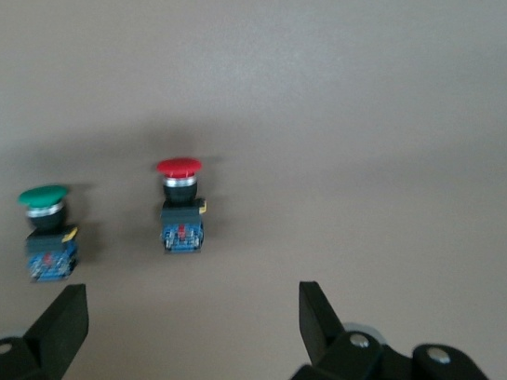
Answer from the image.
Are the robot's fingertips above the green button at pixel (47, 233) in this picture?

no

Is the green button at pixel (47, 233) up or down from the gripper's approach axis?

down

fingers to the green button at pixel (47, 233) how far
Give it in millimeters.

205 millimeters

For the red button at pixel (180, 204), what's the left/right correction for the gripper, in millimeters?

19 millimeters to the left

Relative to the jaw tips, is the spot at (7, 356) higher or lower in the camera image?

lower

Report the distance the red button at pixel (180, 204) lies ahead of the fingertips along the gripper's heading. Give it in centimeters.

15.3 centimeters

